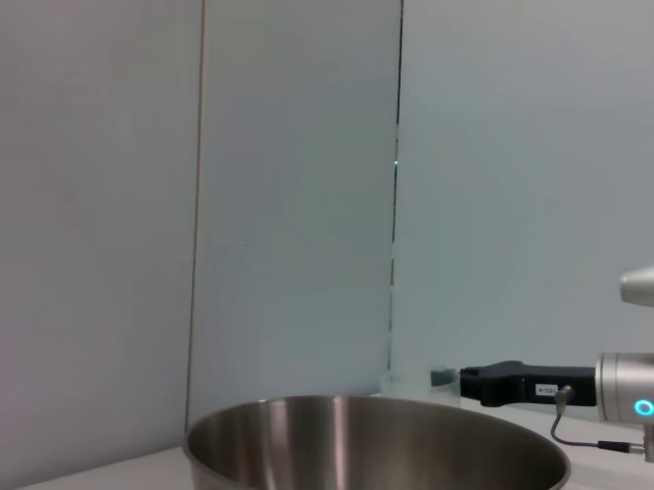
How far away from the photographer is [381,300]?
0.93m

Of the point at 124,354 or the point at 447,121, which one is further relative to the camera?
the point at 447,121

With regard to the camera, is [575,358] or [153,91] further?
[575,358]

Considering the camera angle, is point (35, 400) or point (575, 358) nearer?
point (35, 400)

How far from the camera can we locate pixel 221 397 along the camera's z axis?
676mm

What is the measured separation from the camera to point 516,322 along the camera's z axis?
85.0cm

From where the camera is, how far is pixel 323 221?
81.3cm

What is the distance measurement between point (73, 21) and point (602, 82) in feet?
2.06

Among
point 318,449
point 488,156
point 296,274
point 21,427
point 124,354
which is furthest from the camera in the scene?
point 488,156

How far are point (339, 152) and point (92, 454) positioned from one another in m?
0.48

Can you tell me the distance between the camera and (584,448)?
670mm

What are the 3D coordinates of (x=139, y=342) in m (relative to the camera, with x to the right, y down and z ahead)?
(-0.172, 0.090, 0.594)

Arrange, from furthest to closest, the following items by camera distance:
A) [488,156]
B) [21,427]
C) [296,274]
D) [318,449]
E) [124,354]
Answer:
[488,156], [296,274], [124,354], [21,427], [318,449]

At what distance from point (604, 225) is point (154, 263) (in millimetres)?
554

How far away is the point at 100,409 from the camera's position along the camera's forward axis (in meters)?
0.56

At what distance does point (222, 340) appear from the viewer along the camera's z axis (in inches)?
26.58

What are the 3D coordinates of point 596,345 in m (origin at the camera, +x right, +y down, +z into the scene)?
(0.349, 0.124, 0.794)

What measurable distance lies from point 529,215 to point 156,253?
504mm

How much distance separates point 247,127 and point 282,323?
9.29 inches

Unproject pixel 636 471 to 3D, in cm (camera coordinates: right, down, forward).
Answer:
(30.2, 21.5, 60.1)

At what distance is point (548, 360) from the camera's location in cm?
82.5

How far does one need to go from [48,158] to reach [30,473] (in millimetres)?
260

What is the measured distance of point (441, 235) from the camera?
0.91m
